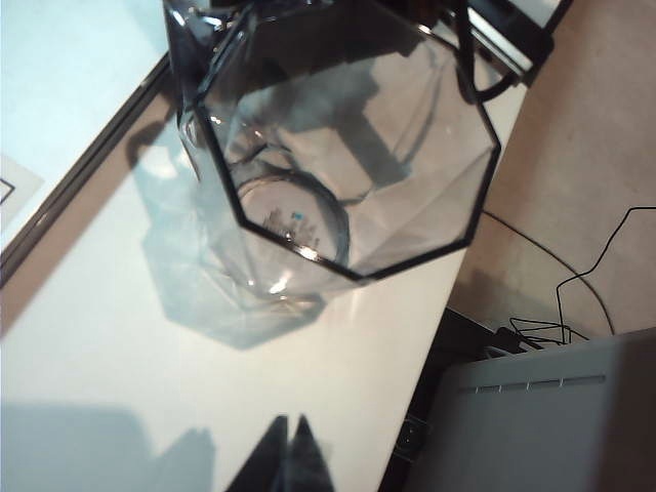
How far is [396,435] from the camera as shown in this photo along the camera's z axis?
20.6cm

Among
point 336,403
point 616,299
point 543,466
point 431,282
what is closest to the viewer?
point 336,403

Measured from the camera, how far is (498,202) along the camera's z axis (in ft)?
3.623

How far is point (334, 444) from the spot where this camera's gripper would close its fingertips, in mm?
113

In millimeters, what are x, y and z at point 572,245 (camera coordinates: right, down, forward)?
(576, -4, 1142)

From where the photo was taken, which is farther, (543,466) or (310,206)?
(543,466)

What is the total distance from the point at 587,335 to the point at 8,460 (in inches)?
46.40

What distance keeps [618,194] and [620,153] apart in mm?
121

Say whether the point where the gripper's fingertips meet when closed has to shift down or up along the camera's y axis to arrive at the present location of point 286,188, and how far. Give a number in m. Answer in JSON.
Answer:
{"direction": "up", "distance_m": 0.065}

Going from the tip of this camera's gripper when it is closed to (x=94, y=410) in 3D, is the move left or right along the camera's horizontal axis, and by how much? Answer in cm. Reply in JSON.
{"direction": "left", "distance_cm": 8.2}

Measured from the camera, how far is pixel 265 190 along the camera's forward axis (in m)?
0.209

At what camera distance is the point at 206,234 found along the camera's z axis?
203 mm

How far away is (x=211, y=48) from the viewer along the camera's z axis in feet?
0.558

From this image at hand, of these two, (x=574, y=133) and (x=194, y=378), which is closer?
(x=194, y=378)

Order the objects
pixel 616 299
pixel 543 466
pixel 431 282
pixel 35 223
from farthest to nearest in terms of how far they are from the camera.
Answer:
pixel 616 299
pixel 543 466
pixel 431 282
pixel 35 223

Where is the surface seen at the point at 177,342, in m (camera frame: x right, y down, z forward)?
(-0.065, 0.039, 0.190)

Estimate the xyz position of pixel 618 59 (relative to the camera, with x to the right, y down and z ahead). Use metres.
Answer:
(0.810, -0.538, 1.340)

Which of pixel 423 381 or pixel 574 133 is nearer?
pixel 423 381

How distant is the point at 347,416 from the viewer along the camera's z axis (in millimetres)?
203

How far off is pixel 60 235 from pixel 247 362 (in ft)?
0.296

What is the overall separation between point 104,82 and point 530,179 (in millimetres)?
1121

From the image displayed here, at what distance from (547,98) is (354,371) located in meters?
1.232

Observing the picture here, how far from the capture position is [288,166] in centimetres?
21.0

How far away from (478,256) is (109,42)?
38.06 inches

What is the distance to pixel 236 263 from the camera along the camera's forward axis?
20.4 cm

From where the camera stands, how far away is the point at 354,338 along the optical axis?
8.33 inches

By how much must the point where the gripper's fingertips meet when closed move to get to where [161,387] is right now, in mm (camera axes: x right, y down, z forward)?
(-60, 18, 89)
